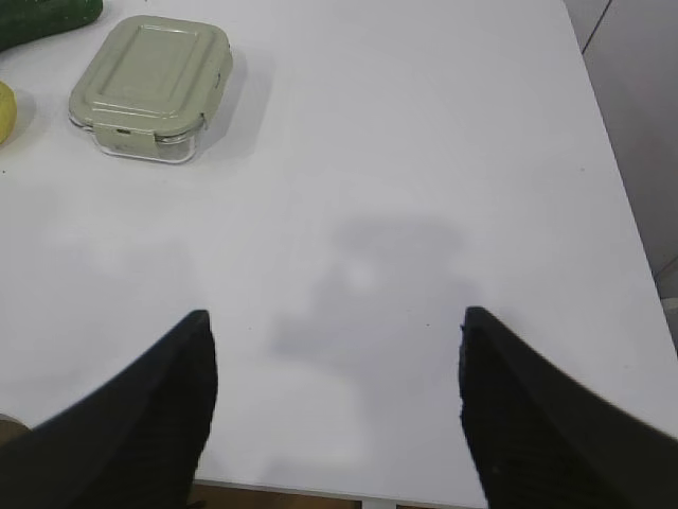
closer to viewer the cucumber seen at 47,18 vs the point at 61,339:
point at 61,339
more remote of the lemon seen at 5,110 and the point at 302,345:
lemon seen at 5,110
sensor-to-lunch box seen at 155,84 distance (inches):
16
